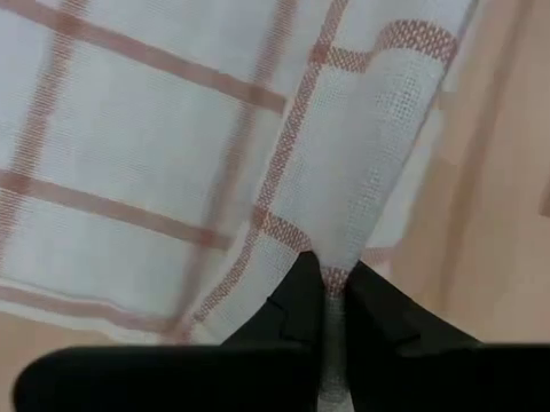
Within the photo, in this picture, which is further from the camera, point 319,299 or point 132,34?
point 132,34

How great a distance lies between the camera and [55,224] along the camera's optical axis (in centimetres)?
13.4

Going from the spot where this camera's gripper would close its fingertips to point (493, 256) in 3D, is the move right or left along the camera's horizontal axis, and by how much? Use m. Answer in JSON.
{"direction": "right", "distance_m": 0.080}

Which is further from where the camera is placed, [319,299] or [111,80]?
[111,80]

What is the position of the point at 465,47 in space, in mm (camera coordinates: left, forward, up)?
(-76, 142, 63)

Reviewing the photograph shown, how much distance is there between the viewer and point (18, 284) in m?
0.134

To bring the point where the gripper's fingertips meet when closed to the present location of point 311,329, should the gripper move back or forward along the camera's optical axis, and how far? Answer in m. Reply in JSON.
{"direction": "back", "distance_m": 0.046}

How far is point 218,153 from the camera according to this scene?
0.138 metres

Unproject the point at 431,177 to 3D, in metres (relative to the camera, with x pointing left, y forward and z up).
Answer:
(-0.064, 0.148, 0.011)

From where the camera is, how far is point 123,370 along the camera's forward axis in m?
0.035

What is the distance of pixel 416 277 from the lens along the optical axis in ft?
0.503

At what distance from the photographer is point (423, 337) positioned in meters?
0.058

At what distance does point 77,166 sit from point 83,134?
0.011m

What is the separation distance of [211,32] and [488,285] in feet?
0.507

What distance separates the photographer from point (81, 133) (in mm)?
132

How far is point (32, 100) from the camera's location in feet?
0.421

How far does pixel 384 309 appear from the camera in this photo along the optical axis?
2.72 inches

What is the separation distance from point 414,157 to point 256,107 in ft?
0.214

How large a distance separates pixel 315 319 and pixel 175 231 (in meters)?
0.086

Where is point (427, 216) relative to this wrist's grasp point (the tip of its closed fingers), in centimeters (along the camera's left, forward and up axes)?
(-4.7, 4.1, 1.6)

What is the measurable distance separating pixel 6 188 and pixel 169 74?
0.067 metres

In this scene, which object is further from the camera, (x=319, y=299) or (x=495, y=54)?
(x=495, y=54)

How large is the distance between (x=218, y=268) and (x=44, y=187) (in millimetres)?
66

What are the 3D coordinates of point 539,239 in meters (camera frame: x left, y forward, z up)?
(-0.119, 0.159, -0.015)

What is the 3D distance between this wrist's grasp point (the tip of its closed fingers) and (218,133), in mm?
66
